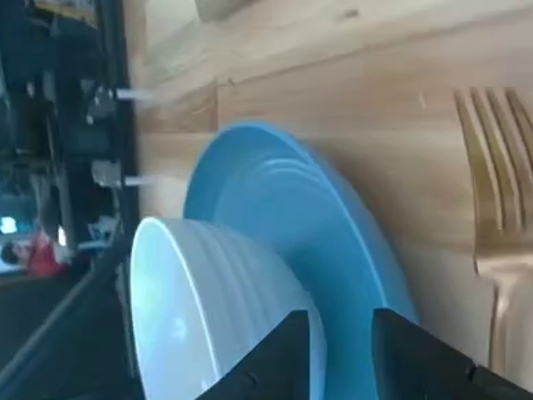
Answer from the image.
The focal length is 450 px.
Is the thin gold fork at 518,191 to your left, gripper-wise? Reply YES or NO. NO
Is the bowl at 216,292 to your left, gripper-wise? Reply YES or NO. YES
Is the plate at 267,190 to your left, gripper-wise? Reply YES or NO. YES
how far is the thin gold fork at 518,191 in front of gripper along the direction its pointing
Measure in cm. Roughly 4.3 centimeters
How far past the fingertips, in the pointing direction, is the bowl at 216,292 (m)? Roughly 0.060 meters
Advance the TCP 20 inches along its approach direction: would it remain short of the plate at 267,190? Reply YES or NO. NO
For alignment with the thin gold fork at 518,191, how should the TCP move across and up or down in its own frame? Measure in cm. 6.0 centimeters right, then 2.3 centimeters up
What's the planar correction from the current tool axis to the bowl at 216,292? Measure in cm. 4.2 centimeters left, then 2.1 centimeters down
